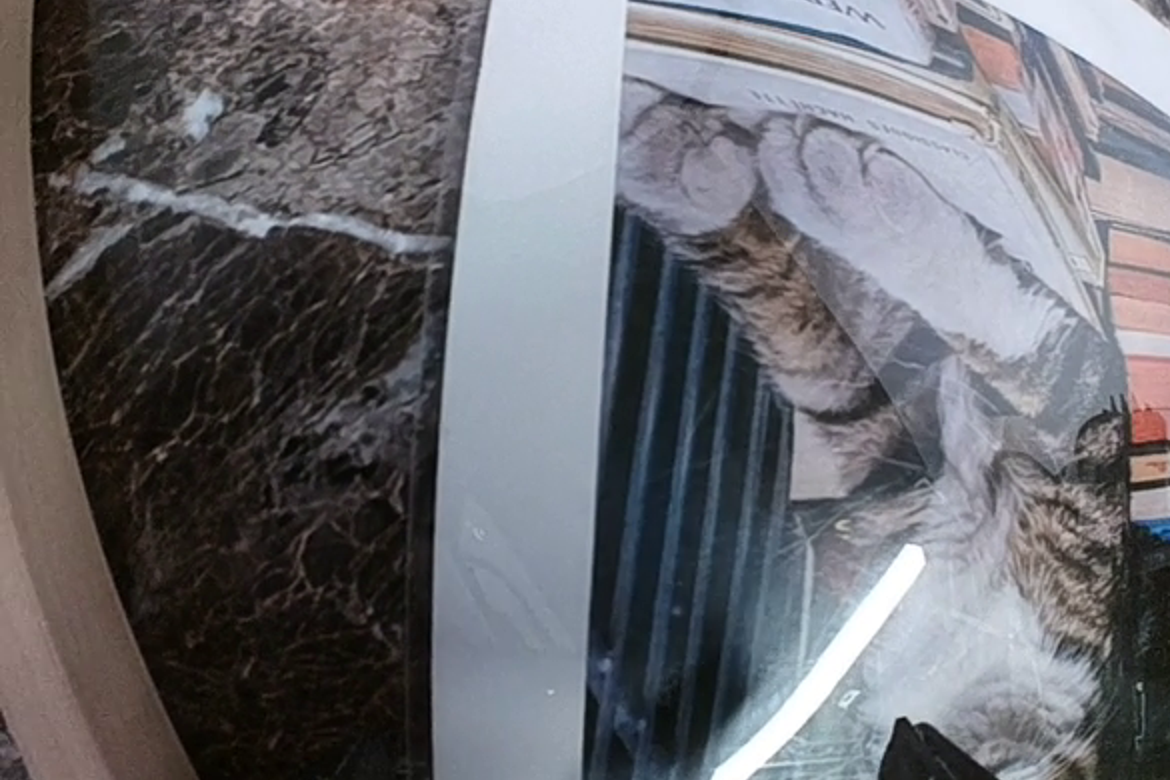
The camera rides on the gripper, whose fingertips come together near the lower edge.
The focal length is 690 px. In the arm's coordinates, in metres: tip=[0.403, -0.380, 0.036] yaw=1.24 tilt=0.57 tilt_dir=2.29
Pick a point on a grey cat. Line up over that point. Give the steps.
Grey cat: at (829, 247)
Where the gripper would land: (608, 733)
Error right in the image ≈ 0.044 m
Error up in the image ≈ 0.087 m
Image right, in the arm's axes = (cos(yaw), sin(yaw)) = (cos(1.24), sin(1.24)) = (0.325, 0.946)
Image up, in the arm's axes = (-sin(yaw), cos(yaw)) = (-0.946, 0.325)
Move = error right × image right + error up × image up = 0.044 × (0.325, 0.946) + 0.087 × (-0.946, 0.325) = (-0.068, 0.070) m
New position = tip + move = (0.403, -0.380) + (-0.068, 0.070) = (0.335, -0.310) m
Distance to move = √((-0.068)² + 0.070²) = 0.098 m
Already lined up (within 0.02 m)? 0.098 ≥ 0.02, so no
